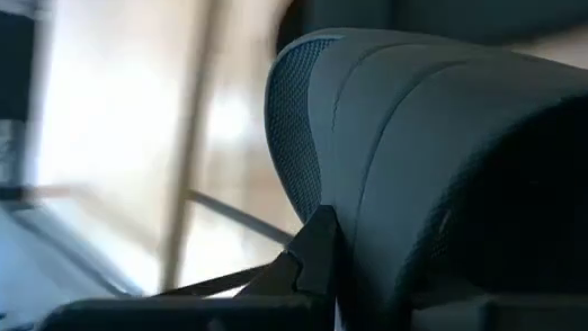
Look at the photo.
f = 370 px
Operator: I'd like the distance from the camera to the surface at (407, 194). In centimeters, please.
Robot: 7.0 centimeters.
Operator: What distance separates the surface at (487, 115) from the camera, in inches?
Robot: 2.5 inches.
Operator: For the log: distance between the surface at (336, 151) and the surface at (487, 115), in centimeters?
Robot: 4.9 centimeters.
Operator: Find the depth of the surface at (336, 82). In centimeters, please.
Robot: 11.3 centimeters.
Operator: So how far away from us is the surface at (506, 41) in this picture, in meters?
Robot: 0.186 meters.
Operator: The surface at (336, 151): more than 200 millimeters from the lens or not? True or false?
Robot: False.
